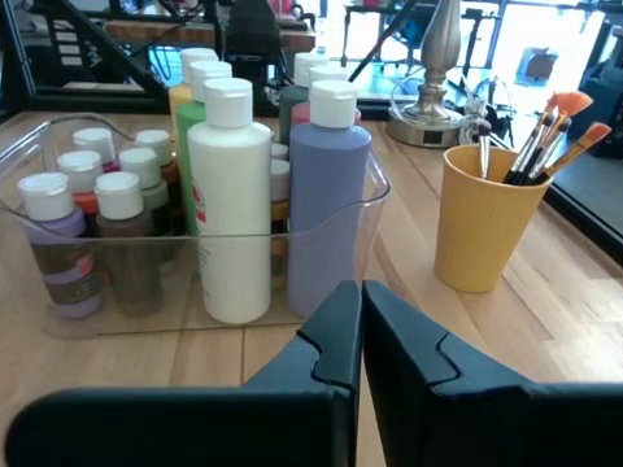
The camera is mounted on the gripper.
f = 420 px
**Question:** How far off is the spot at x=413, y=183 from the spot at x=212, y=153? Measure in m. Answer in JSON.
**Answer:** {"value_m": 0.35}

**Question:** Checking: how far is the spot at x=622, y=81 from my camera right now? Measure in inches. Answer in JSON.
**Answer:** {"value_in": 120}

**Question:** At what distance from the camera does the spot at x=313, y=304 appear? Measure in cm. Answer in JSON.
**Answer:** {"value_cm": 30}

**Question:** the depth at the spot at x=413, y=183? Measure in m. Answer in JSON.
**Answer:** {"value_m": 0.53}

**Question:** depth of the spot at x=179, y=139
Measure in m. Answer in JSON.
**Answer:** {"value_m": 0.30}

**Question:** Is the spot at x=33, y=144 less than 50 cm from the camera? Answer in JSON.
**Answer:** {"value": true}

